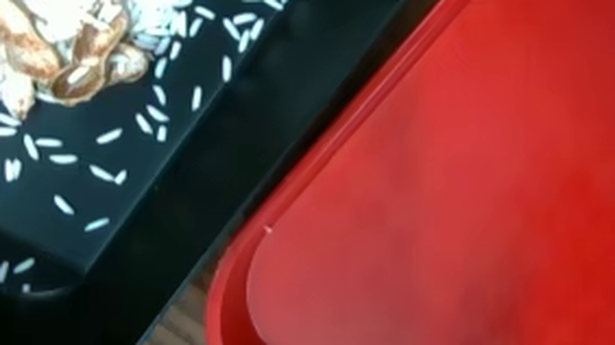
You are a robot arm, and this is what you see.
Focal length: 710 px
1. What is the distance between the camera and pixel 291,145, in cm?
About 17.1 centimetres
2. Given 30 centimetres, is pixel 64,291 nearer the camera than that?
Yes
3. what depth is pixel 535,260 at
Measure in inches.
About 9.8 inches
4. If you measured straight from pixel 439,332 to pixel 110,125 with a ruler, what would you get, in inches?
About 5.3 inches
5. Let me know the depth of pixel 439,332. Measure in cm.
About 25.0 centimetres
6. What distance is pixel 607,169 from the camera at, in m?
About 0.241 metres
